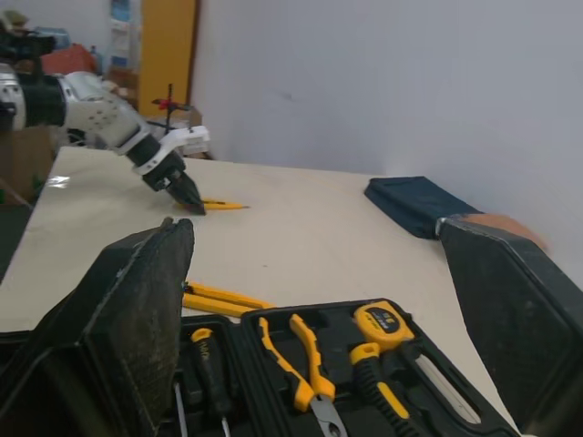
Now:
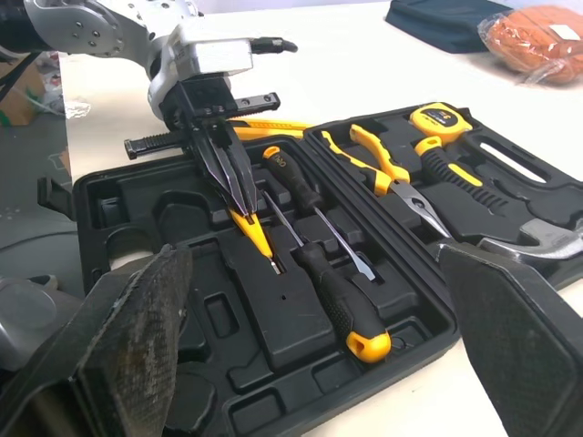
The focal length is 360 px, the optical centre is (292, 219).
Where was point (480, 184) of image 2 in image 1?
[406, 416]
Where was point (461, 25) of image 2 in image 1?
[425, 215]
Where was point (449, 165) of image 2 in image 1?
[379, 384]
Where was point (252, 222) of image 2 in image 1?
hidden
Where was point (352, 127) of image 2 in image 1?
[293, 317]
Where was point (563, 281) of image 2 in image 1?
out of view
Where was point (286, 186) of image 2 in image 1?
[202, 382]
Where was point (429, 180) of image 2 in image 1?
[357, 396]
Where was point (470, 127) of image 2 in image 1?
[411, 336]
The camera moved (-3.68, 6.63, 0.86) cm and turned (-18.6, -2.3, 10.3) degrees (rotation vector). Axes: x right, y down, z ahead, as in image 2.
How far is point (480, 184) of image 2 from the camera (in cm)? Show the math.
Match in image 1: (406, 416)
Lens distortion: small
Without the rotation = (406, 416) rotated by (18.6, 2.3, -10.3) degrees = (430, 264)
Disparity in y = 264 - 184 = 80 px
Pixels from centre = 264 - 219 = 45 px
Depth = (focal length * move down - pixels from centre * move ahead) / disparity = (360 * 6.63 - 45 * 0.86) / 80 = (2386.8 - 38.7) / 80 = 2348.1 / 80 = 29.4 cm
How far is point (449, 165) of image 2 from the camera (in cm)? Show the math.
Match in image 1: (379, 384)
Lens distortion: small
Without the rotation = (379, 384) rotated by (18.6, 2.3, -10.3) degrees = (403, 241)
Disparity in y = 241 - 165 = 76 px
Pixels from centre = 241 - 219 = 22 px
Depth = (focal length * move down - pixels from centre * move ahead) / disparity = (360 * 6.63 - 22 * 0.86) / 76 = (2386.8 - 18.92) / 76 = 2367.88 / 76 = 31.2 cm
